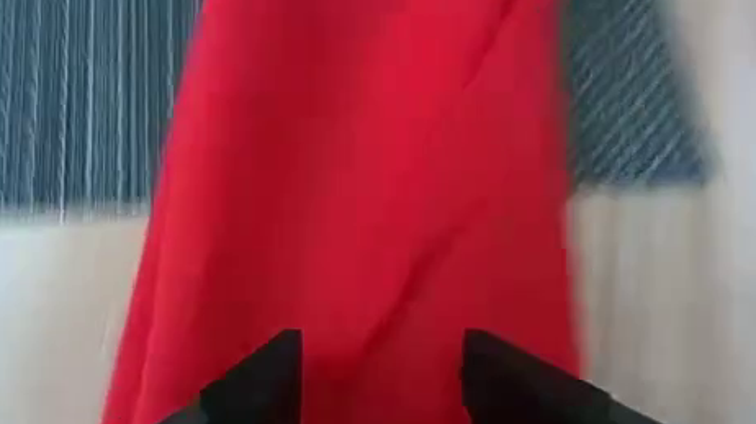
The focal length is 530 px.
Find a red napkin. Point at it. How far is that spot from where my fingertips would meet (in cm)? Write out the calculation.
Where the fingertips would meet: at (384, 353), depth ~ 11.0 cm
Red napkin: at (357, 225), depth ~ 13.2 cm
Forward = object depth - fingertip depth = 13.2 - 11.0 = 2.2 cm
Right of the fingertips ~ -0.5 cm
Down from the fingertips ~ -2.8 cm
Straight-line distance = sqrt(forward**2 + right**2 + down**2) = sqrt(2.2**2 + (-0.5)**2 + (-2.8)**2) = 3.6 cm
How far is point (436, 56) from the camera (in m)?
0.143
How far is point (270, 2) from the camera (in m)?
0.138
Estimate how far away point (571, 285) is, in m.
0.137
